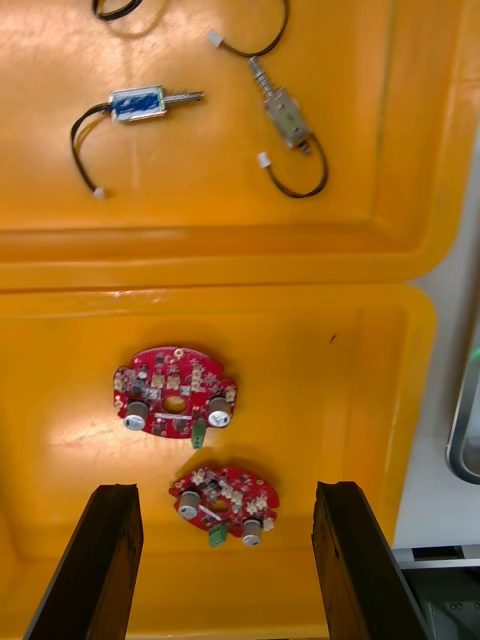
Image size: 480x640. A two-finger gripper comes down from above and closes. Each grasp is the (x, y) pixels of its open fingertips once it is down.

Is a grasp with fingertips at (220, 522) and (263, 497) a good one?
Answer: No

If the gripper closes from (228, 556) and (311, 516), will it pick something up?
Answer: No

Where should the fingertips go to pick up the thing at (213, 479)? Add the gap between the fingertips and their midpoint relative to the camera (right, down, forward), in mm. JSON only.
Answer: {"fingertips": [[197, 525], [283, 484]], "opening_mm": 89, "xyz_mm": [8, 171, 343]}

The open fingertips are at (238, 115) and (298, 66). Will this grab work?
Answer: Yes

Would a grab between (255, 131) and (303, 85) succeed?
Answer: Yes

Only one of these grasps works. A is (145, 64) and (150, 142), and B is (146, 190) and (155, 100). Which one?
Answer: A

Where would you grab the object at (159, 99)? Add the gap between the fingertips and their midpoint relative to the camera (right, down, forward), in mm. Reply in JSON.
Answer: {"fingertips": [[133, 70], [146, 140]], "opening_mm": 38, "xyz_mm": [-53, -120, 230]}

